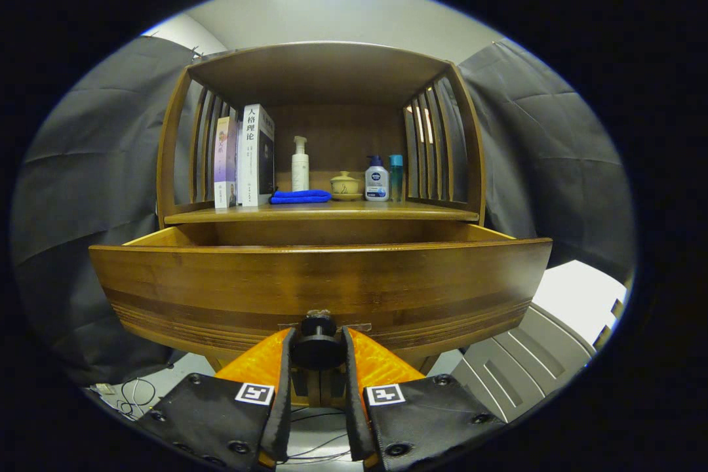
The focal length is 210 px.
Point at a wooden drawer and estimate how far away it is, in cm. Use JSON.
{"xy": [210, 282], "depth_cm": 14.6}
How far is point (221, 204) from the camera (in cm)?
41.8
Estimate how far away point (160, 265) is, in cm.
14.3
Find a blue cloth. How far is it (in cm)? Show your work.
Location: (309, 195)
Edge pixels: (270, 198), (331, 195)
Size in the image = √((331 - 270)² + (198 - 195)²) = 61 px
True size ≈ 13.7 cm
Distance = focal length · true size / size in the image = 210 · 13.7 / 61 = 47.2 cm
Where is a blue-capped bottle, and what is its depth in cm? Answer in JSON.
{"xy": [375, 176], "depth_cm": 51.3}
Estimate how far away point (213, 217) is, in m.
0.30
